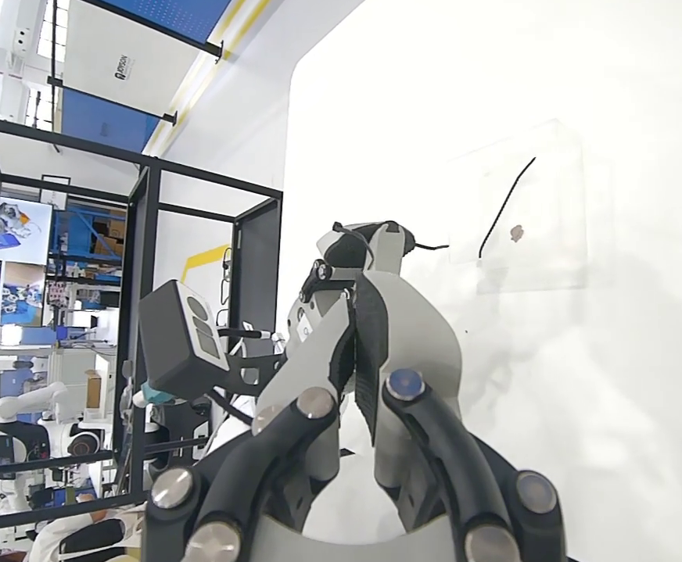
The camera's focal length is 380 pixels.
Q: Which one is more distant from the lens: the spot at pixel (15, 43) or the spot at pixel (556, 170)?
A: It would be the spot at pixel (15, 43).
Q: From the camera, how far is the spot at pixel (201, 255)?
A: Approximately 303.2 centimeters.
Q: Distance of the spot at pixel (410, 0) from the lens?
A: I'd estimate 46.2 centimeters.
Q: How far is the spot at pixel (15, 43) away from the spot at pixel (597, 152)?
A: 548.9 centimeters or so.
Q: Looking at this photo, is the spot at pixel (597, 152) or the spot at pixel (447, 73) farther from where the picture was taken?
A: That would be the spot at pixel (447, 73).
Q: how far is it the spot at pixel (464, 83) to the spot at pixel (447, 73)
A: Looks like 3.4 centimeters.
